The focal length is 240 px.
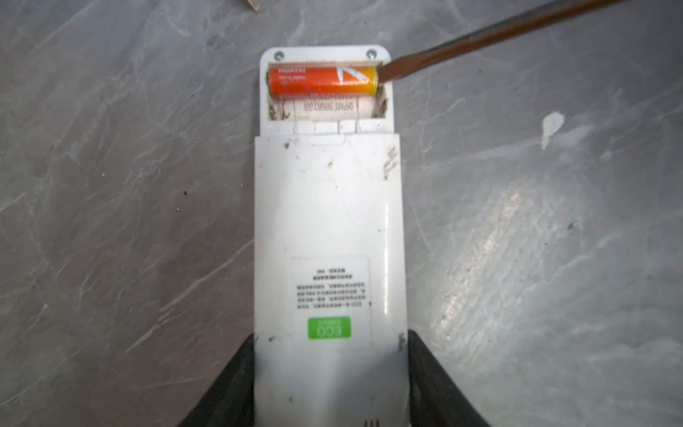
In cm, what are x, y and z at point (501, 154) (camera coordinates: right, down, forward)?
(7.1, -2.2, 10.1)

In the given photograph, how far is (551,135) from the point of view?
0.097 m

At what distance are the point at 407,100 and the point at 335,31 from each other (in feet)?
0.145

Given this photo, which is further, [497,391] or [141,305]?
[141,305]

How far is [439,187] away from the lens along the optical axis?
0.107m

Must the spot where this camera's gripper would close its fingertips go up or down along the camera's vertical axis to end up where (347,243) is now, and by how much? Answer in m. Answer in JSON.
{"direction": "up", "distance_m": 0.040}

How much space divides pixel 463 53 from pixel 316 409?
0.458 ft

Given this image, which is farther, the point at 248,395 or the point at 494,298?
the point at 494,298

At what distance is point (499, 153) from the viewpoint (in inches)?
3.98

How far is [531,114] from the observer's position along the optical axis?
0.097 metres

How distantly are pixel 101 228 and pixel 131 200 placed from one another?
1.13 inches

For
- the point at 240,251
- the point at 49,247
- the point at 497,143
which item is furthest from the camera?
the point at 49,247

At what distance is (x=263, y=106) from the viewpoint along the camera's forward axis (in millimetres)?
96

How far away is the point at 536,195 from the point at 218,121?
15.0 cm

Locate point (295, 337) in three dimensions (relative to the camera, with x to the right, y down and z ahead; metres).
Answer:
(-0.013, 0.042, 0.083)

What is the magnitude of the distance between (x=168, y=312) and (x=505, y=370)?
17.9cm

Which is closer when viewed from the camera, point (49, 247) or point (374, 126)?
point (374, 126)

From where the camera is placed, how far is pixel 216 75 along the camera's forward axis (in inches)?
4.74

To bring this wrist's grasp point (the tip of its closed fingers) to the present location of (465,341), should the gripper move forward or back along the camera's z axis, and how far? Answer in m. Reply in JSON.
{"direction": "forward", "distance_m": 0.018}

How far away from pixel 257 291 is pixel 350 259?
3.5cm

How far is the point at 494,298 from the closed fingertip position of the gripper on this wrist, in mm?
76

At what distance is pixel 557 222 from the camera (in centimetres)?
10.0

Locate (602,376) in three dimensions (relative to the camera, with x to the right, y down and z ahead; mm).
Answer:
(116, 67, 103)

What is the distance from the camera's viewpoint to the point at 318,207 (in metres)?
0.086

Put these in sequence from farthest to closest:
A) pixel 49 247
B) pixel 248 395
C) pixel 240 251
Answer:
pixel 49 247 → pixel 240 251 → pixel 248 395

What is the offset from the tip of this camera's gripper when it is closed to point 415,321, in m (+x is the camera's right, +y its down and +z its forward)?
(0.041, -0.001, 0.021)

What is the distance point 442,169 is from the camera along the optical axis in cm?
10.6
